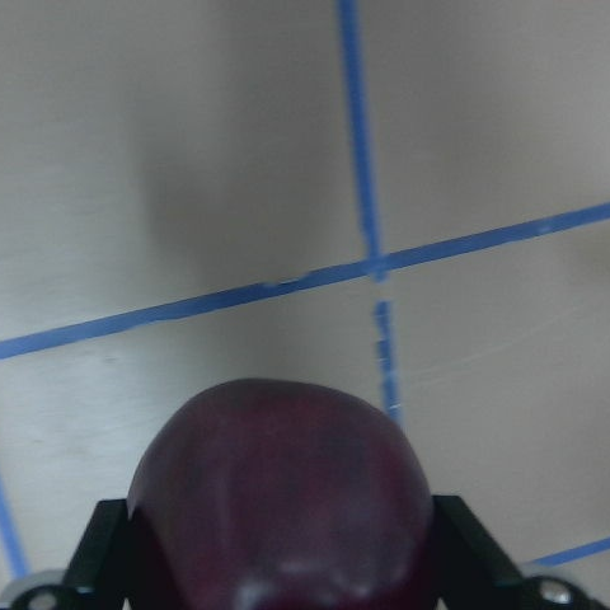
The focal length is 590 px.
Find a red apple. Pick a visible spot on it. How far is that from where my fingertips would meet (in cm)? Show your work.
Where the fingertips would meet: at (276, 518), depth ≈ 16.0 cm
Red apple: at (280, 496), depth ≈ 12.5 cm
Forward = object depth - fingertip depth = 12.5 - 16.0 = -3.5 cm
Right of the fingertips ≈ -0.2 cm
Down from the fingertips ≈ -1.7 cm
Total distance = sqrt(forward^2 + right^2 + down^2) = sqrt((-3.5)^2 + (-0.2)^2 + (-1.7)^2) = 3.9 cm
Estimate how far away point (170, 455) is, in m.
0.145
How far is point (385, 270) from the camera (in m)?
0.341
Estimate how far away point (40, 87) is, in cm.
29.1
